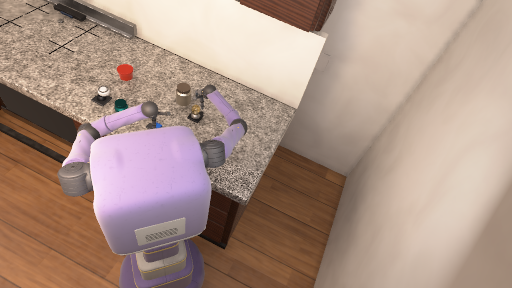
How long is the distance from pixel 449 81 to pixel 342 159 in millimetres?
1456

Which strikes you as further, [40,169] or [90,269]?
[40,169]

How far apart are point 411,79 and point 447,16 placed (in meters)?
0.466

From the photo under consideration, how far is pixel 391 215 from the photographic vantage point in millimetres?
1610

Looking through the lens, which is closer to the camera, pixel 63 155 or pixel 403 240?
pixel 403 240

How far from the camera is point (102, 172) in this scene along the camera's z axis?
1099 millimetres

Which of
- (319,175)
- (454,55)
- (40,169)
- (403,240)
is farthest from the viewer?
(319,175)

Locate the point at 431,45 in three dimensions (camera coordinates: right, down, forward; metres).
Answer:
(1.130, -0.634, 2.026)

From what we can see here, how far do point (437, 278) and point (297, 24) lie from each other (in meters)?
1.390

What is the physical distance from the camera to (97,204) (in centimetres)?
105.0

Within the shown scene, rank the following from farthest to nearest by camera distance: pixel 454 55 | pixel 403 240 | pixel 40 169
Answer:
pixel 40 169
pixel 454 55
pixel 403 240

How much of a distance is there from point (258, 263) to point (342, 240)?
0.686 m

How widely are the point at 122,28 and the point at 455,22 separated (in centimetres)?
228.1

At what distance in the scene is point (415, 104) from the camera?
2081mm

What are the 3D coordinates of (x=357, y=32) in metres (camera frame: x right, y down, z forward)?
(0.698, -0.766, 2.163)

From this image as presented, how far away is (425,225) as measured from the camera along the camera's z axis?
1.234 metres

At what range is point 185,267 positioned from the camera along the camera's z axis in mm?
1908

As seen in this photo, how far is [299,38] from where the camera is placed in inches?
75.05

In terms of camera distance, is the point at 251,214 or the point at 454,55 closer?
the point at 454,55

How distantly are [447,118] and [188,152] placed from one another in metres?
1.213

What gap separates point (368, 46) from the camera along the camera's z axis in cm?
219.7

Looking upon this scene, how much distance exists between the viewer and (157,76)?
2.226m

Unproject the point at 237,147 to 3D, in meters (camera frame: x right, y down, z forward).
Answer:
(-0.116, 0.022, 1.971)
